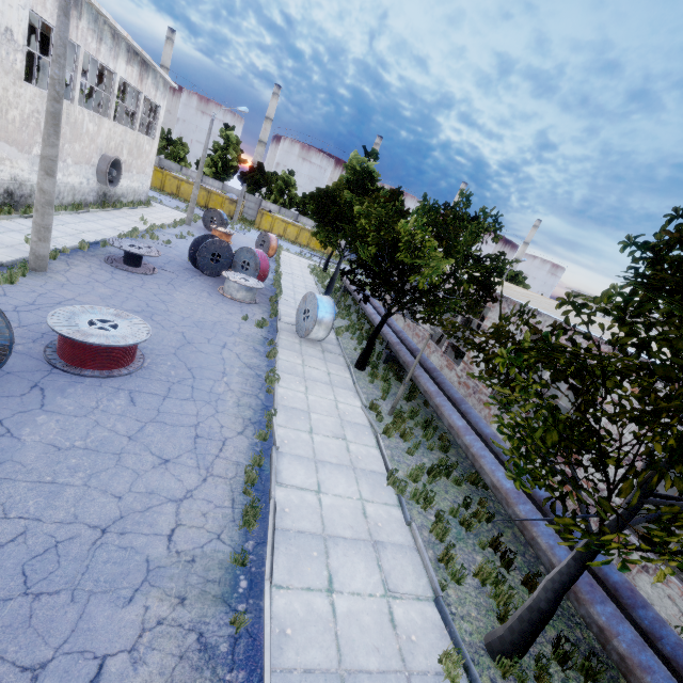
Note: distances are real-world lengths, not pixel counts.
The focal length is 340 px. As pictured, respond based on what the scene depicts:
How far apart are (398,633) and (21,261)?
46.3 ft

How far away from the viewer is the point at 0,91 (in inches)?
522

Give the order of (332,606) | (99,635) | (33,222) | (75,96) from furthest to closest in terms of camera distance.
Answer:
(75,96) > (33,222) > (332,606) > (99,635)

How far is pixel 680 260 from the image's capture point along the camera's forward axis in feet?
12.5

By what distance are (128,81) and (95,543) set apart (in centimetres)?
2803

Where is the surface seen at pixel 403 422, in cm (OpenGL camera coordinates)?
(210, -271, -1149)

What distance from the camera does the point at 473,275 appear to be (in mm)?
10656

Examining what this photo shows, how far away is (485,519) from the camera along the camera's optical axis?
8.45 m

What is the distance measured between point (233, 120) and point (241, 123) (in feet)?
10.7

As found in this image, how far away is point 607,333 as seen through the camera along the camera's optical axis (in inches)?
455

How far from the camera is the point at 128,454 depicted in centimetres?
630

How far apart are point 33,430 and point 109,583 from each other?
129 inches

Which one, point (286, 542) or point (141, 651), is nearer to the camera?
point (141, 651)

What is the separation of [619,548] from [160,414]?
26.0ft

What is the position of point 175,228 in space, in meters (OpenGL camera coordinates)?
(-12.74, 8.64, -26.22)

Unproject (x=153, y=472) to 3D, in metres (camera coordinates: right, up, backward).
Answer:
(-3.39, -2.35, -6.15)

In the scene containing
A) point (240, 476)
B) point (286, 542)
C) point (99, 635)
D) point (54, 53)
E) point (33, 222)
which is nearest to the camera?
point (99, 635)

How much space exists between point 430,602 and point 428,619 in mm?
322

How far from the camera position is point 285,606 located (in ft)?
16.3

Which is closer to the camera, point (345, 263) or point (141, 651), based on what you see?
point (141, 651)

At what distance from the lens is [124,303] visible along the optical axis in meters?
11.7

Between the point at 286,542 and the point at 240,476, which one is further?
the point at 240,476

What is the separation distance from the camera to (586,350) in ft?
10.9
